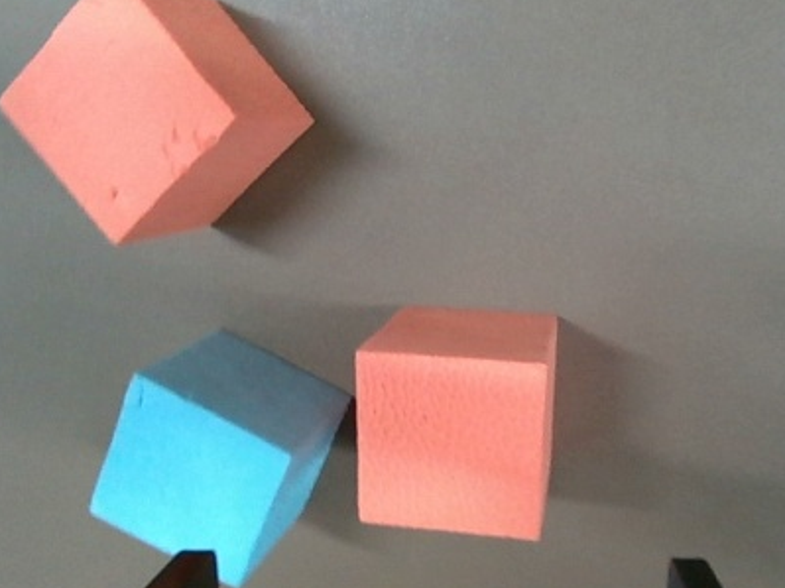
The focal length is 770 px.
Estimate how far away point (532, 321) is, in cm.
27.9
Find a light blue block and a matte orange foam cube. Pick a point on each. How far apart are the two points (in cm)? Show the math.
Light blue block: at (225, 429), depth ≈ 25.5 cm
Matte orange foam cube: at (146, 103), depth ≈ 23.2 cm
Difference in the image plane ≈ 10.5 cm
Depth difference = 25.5 - 23.2 = 2.3 cm
Distance = √(difference in the image plane² + depth difference²) = √(10.5² + 2.3²) = 10.7 cm
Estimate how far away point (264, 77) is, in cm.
27.0
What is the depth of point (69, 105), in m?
0.24
